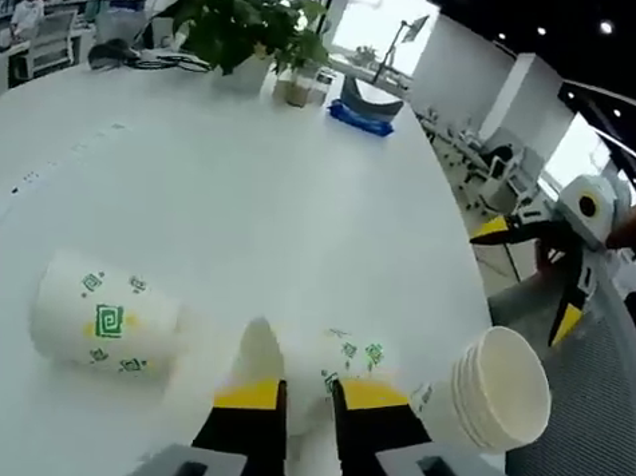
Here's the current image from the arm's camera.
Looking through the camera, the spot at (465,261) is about 0.39 meters away.
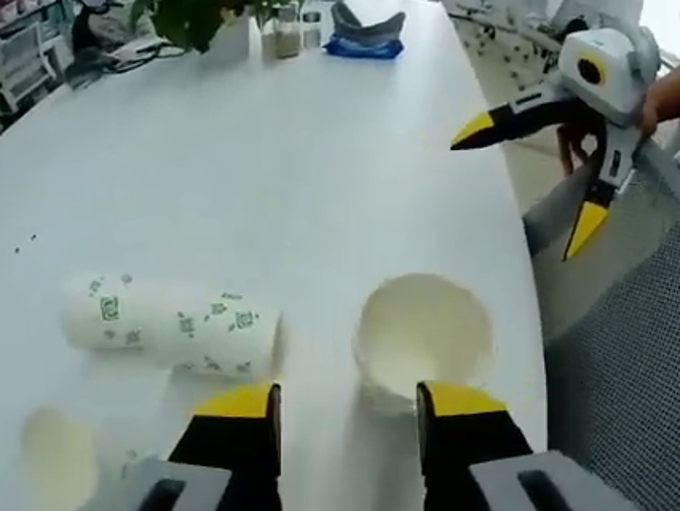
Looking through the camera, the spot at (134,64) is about 0.70 meters away.
